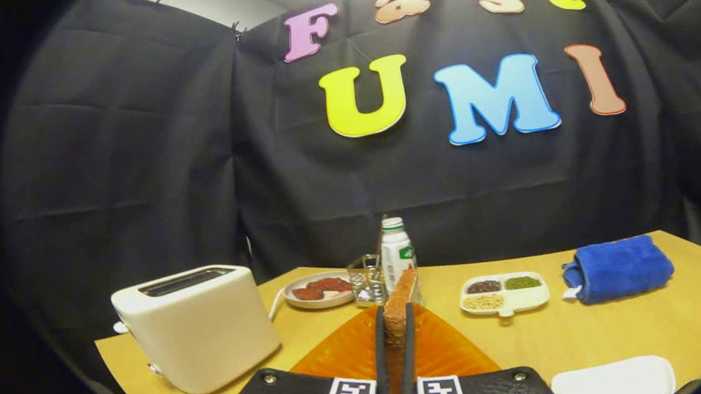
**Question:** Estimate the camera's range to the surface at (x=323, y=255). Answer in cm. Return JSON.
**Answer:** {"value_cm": 95.5}

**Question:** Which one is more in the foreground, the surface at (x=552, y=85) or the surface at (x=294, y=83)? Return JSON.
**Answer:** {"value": "surface at (x=552, y=85)"}

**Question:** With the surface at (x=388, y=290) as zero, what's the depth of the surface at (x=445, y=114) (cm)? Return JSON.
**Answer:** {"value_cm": 28.5}

